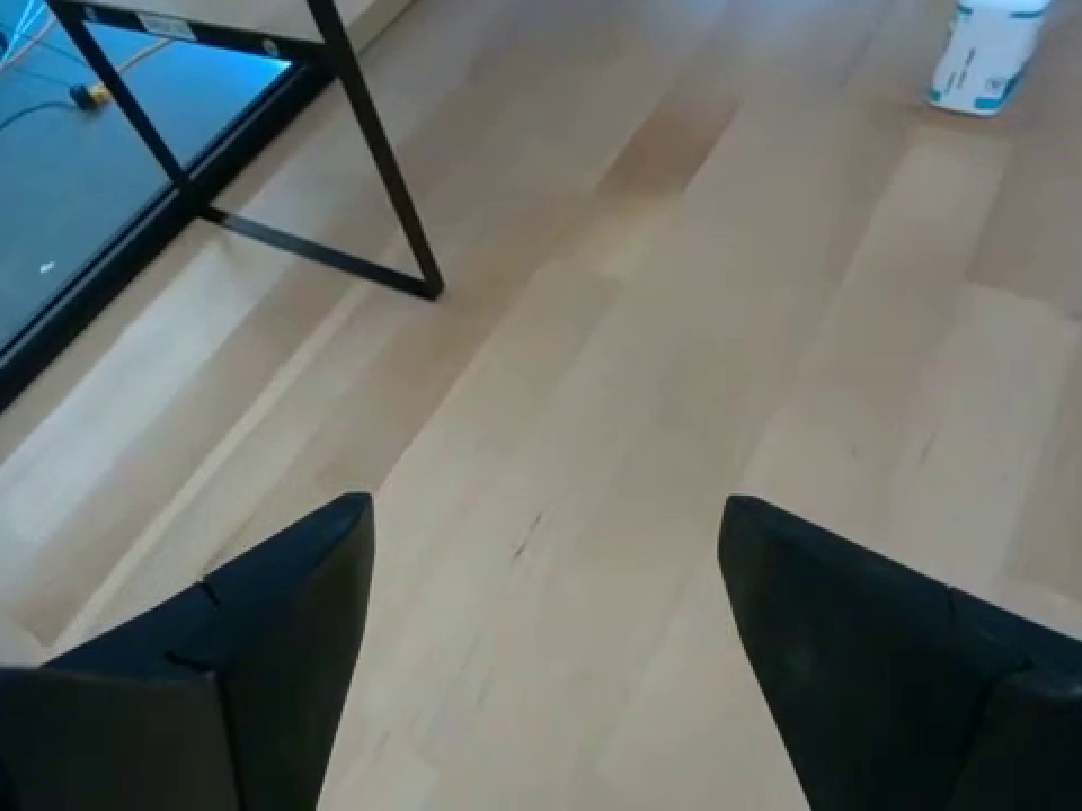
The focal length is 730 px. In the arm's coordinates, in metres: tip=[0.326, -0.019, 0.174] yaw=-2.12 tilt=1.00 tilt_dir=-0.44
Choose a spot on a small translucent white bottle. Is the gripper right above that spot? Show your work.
Small translucent white bottle: pixel (997, 48)
Going straight down, the gripper lands at: (598, 774)
Error right in the image ≈ 0.224 m
Error up in the image ≈ 0.302 m
Image right, in the arm's axes = (cos(yaw), sin(yaw)) = (cos(-2.12), sin(-2.12)) = (-0.522, -0.853)
Image up, in the arm's axes = (-sin(yaw), cos(yaw)) = (0.853, -0.522)
Move = error right × image right + error up × image up = 0.224 × (-0.522, -0.853) + 0.302 × (0.853, -0.522) = (0.141, -0.349) m
Target = tip + move = (0.326, -0.019) + (0.141, -0.349) = (0.467, -0.368) m
Distance to move = √(0.141² + (-0.349)²) = 0.376 m
Lined up (within 0.02 m)? 0.376 ≥ 0.02, so no
